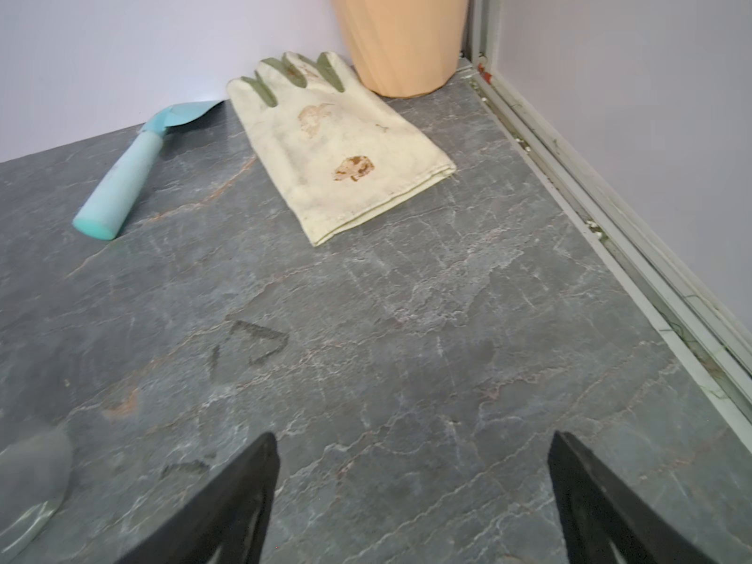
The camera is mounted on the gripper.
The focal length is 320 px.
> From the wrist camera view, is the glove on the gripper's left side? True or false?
True.
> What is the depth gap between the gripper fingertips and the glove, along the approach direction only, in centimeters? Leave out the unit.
22.8
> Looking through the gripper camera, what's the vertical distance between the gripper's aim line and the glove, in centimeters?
4.9 up
